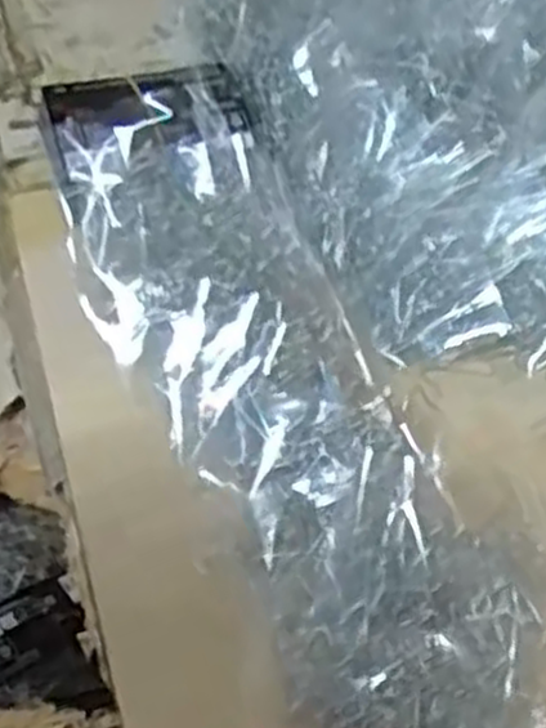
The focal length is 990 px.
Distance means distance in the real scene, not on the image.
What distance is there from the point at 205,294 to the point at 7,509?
220 millimetres

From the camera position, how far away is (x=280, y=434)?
40.2cm

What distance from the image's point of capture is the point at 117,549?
0.388 meters

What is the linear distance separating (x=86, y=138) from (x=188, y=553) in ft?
0.690

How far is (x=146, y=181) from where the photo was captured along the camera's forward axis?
46.6 centimetres

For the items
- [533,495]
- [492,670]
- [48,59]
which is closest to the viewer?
[492,670]

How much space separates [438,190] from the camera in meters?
0.470

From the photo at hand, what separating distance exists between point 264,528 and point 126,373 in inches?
3.82

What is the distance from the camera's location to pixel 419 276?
45.5 centimetres

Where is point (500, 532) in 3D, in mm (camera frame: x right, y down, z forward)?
(90, 67, 385)

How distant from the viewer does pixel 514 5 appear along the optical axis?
535 millimetres

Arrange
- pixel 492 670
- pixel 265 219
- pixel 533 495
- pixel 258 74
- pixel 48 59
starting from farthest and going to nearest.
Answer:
pixel 48 59 > pixel 258 74 > pixel 265 219 > pixel 533 495 > pixel 492 670

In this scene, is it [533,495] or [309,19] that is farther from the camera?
[309,19]

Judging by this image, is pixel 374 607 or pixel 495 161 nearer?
pixel 374 607

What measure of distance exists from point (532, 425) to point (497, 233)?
91 mm

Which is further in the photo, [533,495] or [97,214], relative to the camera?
[97,214]

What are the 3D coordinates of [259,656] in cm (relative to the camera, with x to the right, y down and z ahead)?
(-0.5, 10.5, 35.0)

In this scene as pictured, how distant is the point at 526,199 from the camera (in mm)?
466

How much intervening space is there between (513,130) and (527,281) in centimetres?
8.5

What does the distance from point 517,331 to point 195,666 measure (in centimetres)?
20.8

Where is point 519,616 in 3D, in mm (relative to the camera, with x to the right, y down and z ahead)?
(92, 94, 363)

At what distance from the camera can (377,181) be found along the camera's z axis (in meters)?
0.479

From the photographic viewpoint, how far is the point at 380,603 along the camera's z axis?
35.5cm
